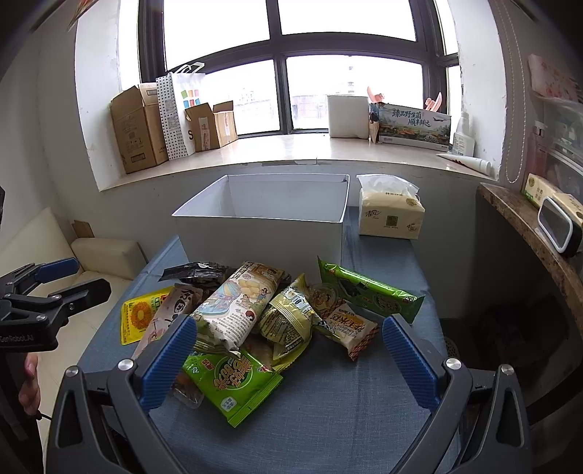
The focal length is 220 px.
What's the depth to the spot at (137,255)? about 82.0 cm
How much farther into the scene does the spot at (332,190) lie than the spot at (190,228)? about 9.4 cm
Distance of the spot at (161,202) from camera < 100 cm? yes
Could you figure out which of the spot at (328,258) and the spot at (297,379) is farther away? the spot at (328,258)
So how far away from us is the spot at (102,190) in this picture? about 69.2 cm
